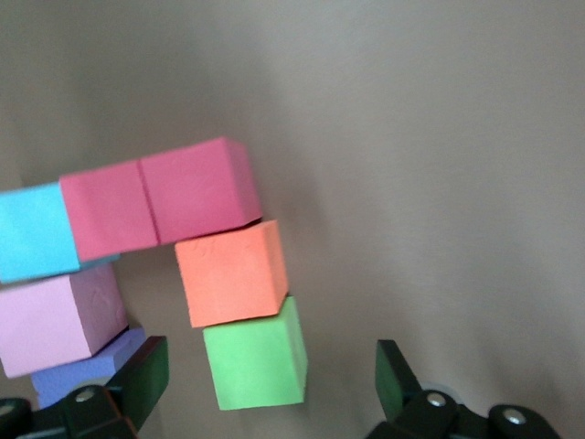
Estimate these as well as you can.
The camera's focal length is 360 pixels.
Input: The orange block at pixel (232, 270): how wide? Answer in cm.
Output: 7.6 centimetres
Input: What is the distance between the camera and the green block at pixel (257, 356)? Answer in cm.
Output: 23.7 centimetres
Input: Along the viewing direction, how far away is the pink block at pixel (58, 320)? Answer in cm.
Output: 24.4 centimetres
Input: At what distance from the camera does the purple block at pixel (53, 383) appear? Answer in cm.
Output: 24.7 centimetres
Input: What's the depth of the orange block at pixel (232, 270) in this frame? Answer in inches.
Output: 9.3 inches
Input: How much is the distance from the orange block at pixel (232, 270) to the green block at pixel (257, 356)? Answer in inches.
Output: 2.4 inches
